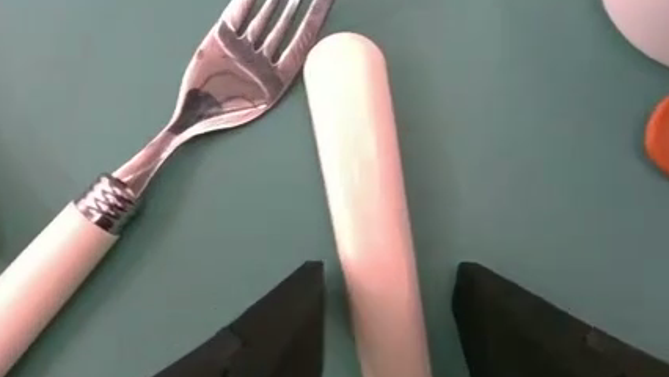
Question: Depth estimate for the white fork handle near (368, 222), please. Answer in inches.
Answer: 3.8

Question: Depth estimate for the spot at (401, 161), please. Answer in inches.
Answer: 4.2

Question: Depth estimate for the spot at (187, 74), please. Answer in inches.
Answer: 4.4

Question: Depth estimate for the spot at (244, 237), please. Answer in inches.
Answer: 4.2

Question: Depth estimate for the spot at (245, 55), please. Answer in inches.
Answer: 4.4

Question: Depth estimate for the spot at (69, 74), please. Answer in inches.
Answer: 4.6

